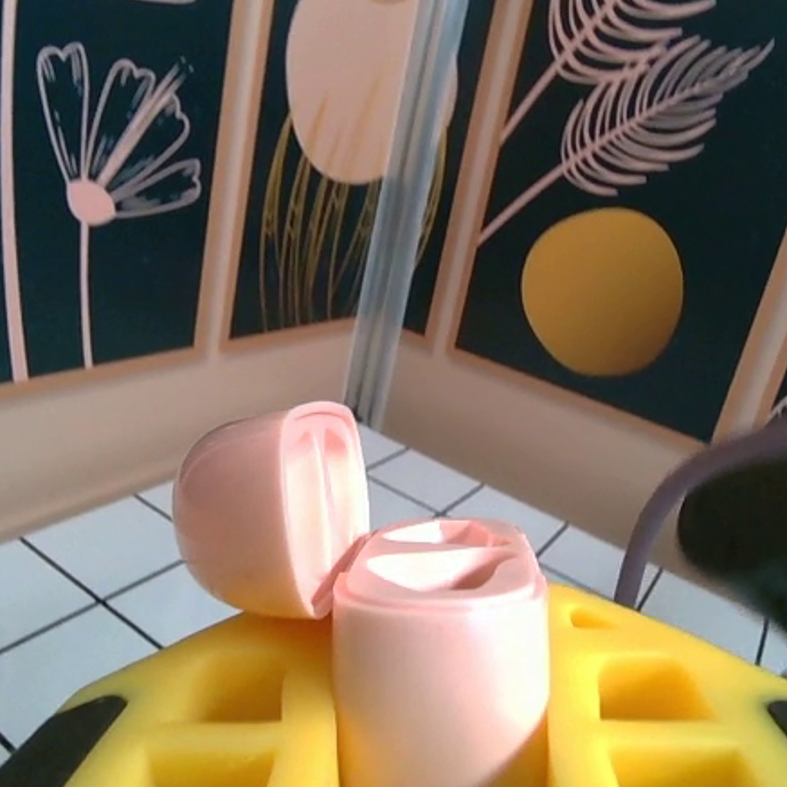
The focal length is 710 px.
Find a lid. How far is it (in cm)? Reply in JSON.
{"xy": [272, 487], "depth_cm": 7.1}
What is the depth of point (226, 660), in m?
0.070
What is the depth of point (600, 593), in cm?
62.6
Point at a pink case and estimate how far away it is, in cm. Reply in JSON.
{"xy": [436, 600], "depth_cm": 6.0}
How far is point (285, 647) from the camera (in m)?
0.072
